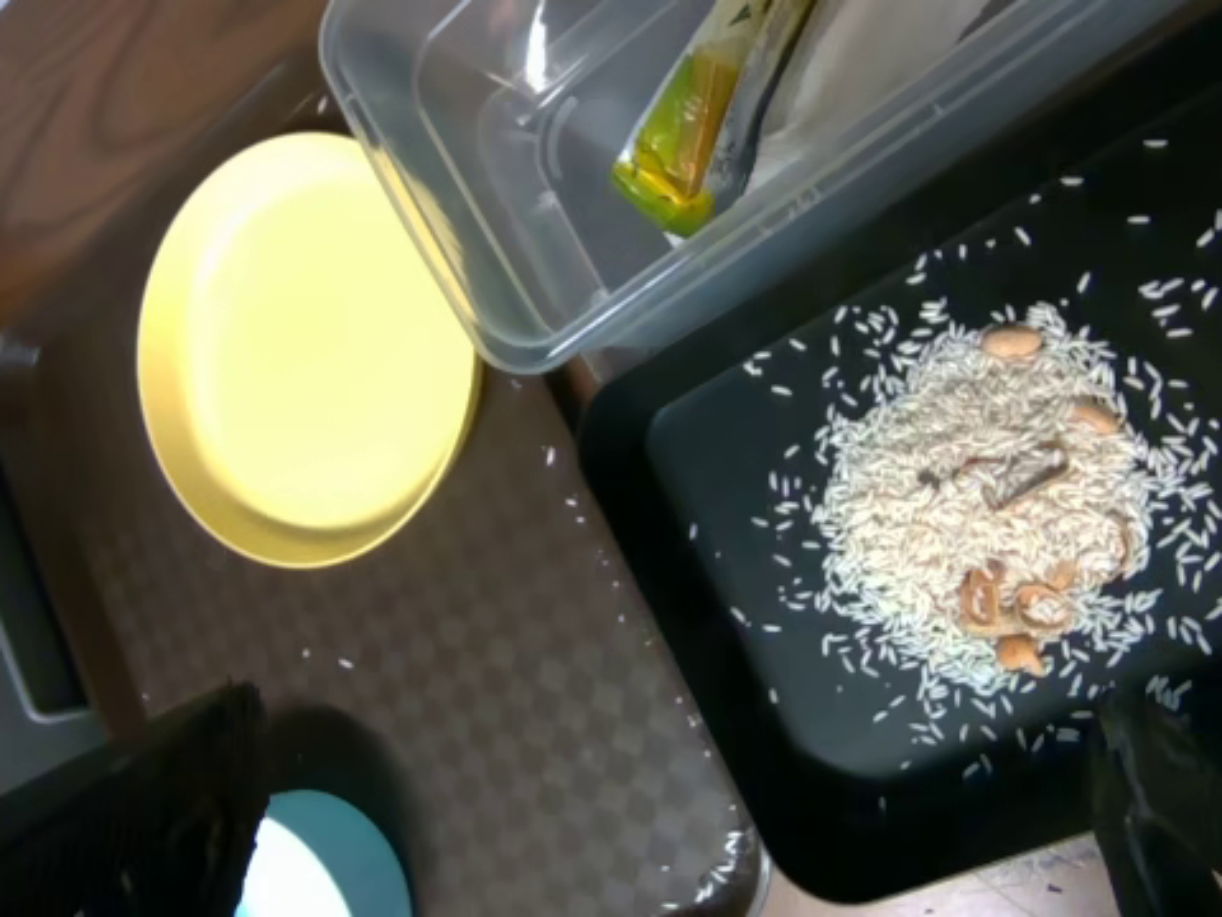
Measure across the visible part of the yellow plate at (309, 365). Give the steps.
True span ~ 18.3 cm
Opposite edges: (194, 191), (389, 535)
Span in pixels = sqrt((389 - 194)**2 + (535 - 191)**2) = 395 px
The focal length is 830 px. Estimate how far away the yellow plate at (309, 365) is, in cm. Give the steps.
Depth = focal length * true span / span in pixels = 830 * 18.3 / 395 = 38.5 cm
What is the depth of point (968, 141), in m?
0.240
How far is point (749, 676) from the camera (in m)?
0.303
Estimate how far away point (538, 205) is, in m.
0.322
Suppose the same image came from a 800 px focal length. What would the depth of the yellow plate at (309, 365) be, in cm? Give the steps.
Depth = focal length * true span / span in pixels = 800 * 18.3 / 395 = 37.1 cm
